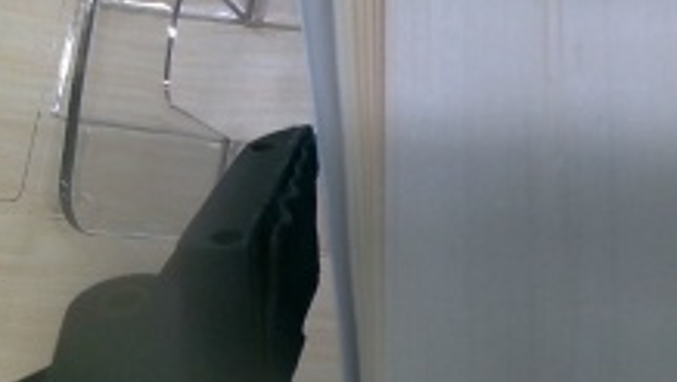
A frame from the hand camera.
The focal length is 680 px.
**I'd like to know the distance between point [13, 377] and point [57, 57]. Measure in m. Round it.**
0.14 meters

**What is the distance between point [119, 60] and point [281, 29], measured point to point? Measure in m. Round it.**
0.08 meters

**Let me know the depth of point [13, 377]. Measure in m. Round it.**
0.32 meters

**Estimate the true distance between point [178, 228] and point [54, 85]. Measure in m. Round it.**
0.09 meters

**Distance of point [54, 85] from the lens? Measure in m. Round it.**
0.33 meters

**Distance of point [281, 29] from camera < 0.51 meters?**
yes

